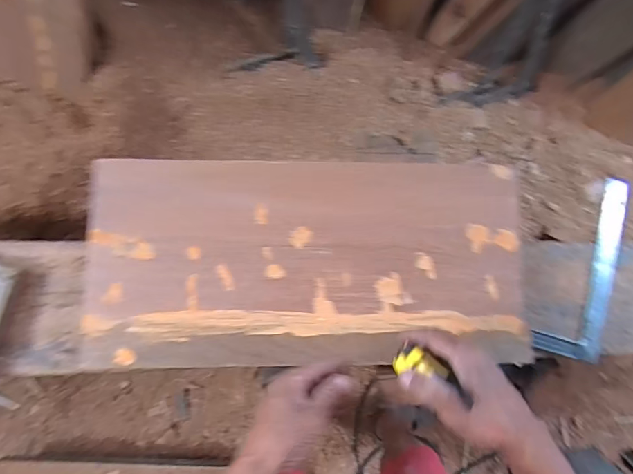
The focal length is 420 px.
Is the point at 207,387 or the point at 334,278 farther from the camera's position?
the point at 207,387

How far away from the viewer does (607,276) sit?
609 millimetres

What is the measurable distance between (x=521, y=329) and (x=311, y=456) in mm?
843

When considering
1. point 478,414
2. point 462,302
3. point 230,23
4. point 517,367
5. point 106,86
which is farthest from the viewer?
point 517,367

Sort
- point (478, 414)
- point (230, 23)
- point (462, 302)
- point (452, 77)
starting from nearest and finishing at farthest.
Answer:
point (478, 414) → point (462, 302) → point (230, 23) → point (452, 77)

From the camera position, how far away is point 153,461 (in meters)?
1.16

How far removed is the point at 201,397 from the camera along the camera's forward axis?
1209 millimetres

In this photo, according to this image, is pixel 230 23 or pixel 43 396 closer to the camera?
pixel 230 23

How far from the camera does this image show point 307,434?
40.6 centimetres

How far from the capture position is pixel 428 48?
2.936ft

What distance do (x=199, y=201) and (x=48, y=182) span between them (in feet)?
1.03

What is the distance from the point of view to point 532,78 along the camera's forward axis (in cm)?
90.5

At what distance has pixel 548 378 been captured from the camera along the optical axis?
45.80 inches

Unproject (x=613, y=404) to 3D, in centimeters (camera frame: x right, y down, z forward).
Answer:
(89.9, 50.7, 119.4)

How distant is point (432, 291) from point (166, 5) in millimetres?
673

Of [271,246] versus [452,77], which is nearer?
[271,246]

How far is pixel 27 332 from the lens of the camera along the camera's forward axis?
1.880 ft

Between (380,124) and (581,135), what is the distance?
50.0cm

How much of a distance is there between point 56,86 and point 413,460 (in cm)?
91.2

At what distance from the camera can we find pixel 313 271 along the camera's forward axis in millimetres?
565

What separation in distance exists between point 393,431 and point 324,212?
2.147ft

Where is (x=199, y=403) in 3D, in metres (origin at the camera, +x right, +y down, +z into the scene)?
(-0.329, 0.474, 1.207)

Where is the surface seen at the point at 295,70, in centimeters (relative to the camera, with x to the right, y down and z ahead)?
(-4.0, -33.6, 84.0)
